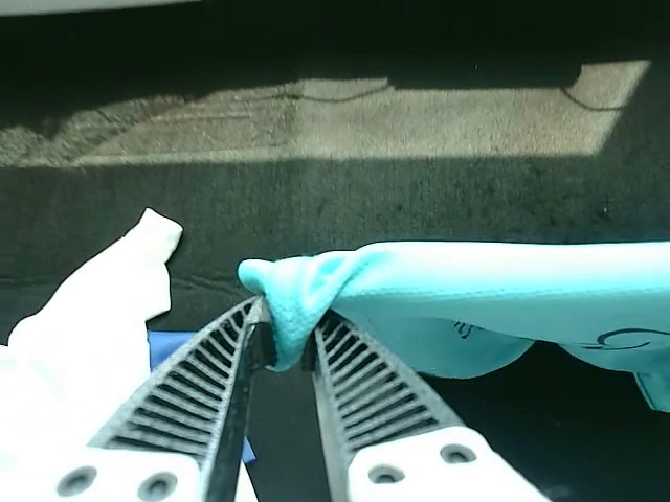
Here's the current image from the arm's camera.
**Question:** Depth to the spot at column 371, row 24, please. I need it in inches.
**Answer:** Around 18.9 inches

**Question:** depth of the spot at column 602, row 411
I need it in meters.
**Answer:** Around 0.320 meters

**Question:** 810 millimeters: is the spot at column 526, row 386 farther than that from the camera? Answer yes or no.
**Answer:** No

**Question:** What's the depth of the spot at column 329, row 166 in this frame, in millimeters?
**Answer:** Around 431 millimeters

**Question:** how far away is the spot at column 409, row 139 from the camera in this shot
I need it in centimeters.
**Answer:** Around 42.6 centimeters

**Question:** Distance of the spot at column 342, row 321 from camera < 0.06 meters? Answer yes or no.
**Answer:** No

